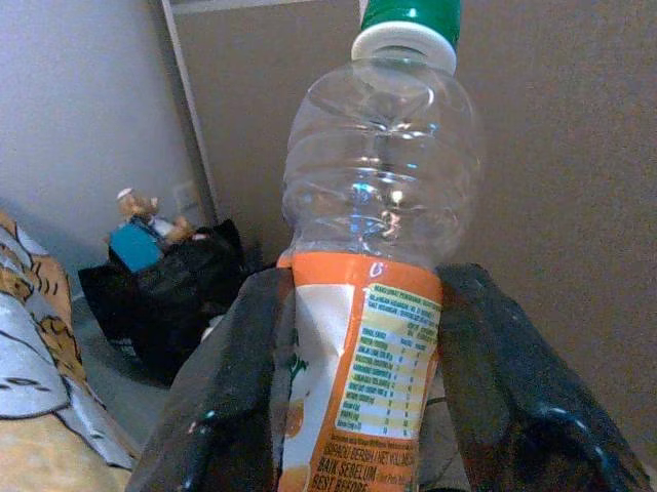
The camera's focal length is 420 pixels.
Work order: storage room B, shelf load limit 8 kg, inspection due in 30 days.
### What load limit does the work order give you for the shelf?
8 kg

### Measure how far the bottle at (372, 288) and pixel (341, 278) are from each other. Answer in mm. Tell me briefly.
Looks like 7 mm.

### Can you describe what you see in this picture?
A gripper holds a clear plastic bottle with a green cap and an orange and white label, with a black bag against the wall behind it and a patterned fabric on the left.

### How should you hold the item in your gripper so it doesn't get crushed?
Grip it gently but firmly

### What's the range from the camera to the bottle at (372, 288) in mm? Tell me briefly.
Close to 86 mm.

